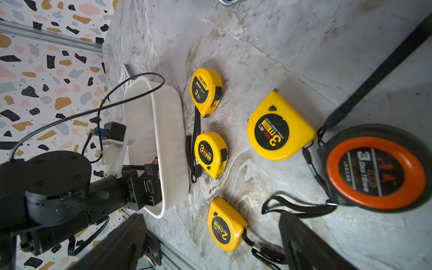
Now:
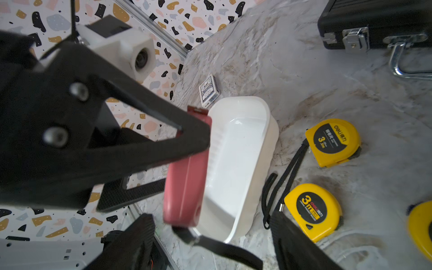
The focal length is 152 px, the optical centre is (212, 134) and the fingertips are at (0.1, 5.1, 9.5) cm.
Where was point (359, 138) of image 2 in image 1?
[216, 78]
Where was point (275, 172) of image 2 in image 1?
[189, 134]
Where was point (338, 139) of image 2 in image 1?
[203, 87]
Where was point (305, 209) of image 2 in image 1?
[203, 155]
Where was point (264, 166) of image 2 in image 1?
[176, 134]
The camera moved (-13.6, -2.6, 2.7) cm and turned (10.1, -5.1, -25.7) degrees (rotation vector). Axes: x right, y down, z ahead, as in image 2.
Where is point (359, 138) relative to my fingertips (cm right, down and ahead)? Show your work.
Match in image 1: (216, 78)
Lens distortion: small
Corrected for the turn = (216, 78) rotated by (-10.1, 5.1, 25.7) degrees = (246, 115)
Shift in x = 246 - 359 = -113 px
Pixels from centre = 246 - 212 = 34 px
Depth = (focal length * move right - pixels from centre * move ahead) / shift = (152 * (-13.6) - 34 * 2.7) / (-113) = (-2067.2 - 91.8) / (-113) = -2159 / (-113) = 19.1 cm
Right of the camera = (x - centre x) * depth / focal length = (359 - 212) * 19.1 / 152 = 18.5 cm
Down from the camera = (y - centre y) * depth / focal length = (138 - 134) * 19.1 / 152 = 0.5 cm
From the fingertips = (right, down, depth) - fingertips = (18.5, 0.5, 19.1) - (0.1, 5.1, 9.5) = (18.4, -4.6, 9.6) cm
Between the fingers? no
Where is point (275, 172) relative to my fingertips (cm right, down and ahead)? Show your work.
Match in image 1: (189, 134)
Lens distortion: small
Corrected for the turn = (189, 134) rotated by (-10.1, 5.1, 25.7) degrees = (198, 153)
Shift in x = 198 - 275 = -77 px
Pixels from centre = 198 - 212 = -14 px
Depth = (focal length * move right - pixels from centre * move ahead) / shift = (152 * (-13.6) - (-14) * 2.7) / (-77) = (-2067.2 - (-37.8)) / (-77) = -2029.4 / (-77) = 26.4 cm
Right of the camera: about 11.0 cm
Down from the camera: about 6.3 cm
From the fingertips = (right, down, depth) - fingertips = (11.0, 6.3, 26.4) - (0.1, 5.1, 9.5) = (10.9, 1.2, 16.9) cm
Between the fingers? no
